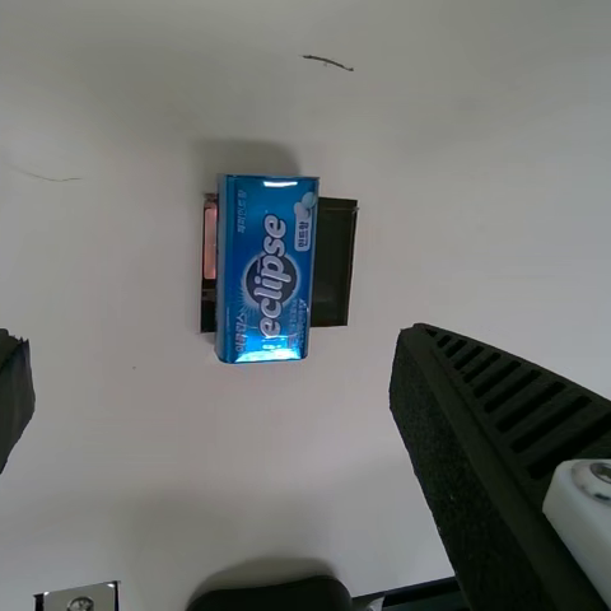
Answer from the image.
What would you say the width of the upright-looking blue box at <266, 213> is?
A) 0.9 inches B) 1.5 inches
B
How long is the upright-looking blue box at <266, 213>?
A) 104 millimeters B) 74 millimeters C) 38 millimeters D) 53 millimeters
B
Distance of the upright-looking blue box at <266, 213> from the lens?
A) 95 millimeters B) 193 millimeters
B
